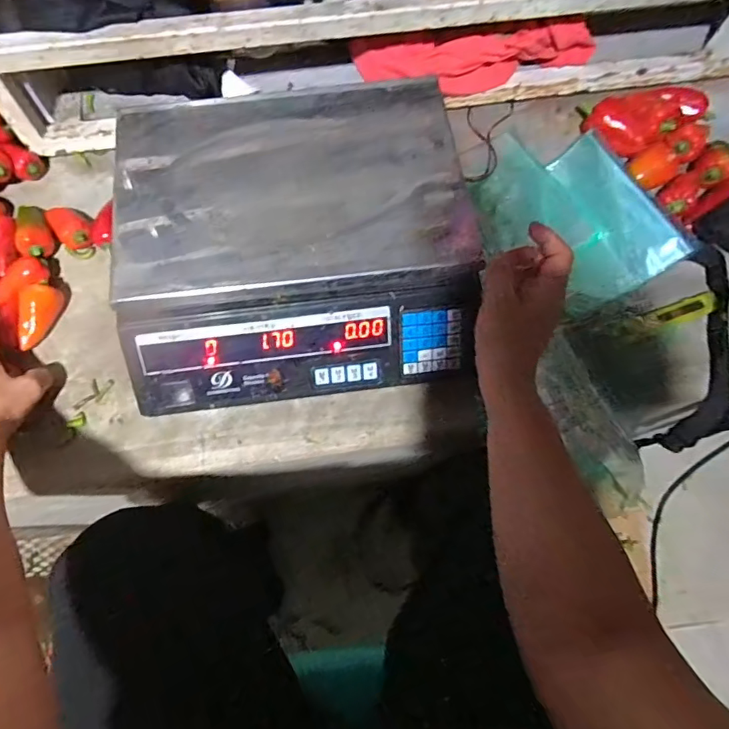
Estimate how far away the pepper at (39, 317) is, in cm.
52.8
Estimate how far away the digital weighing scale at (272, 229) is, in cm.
50.9
